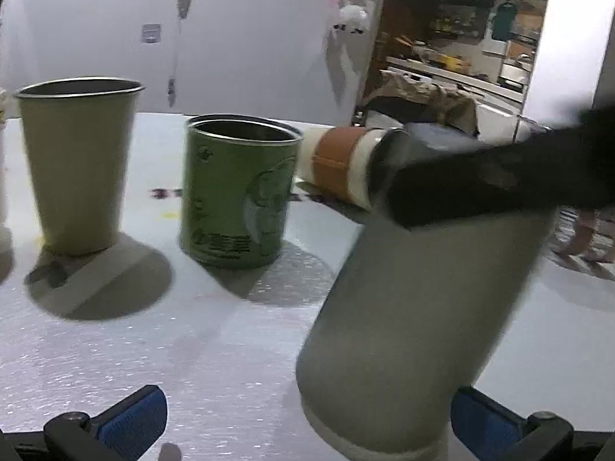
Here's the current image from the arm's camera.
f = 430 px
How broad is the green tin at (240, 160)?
approximately 6.5 centimetres
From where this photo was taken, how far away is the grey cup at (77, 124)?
approximately 19.3 centimetres
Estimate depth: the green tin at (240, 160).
approximately 22.7 centimetres
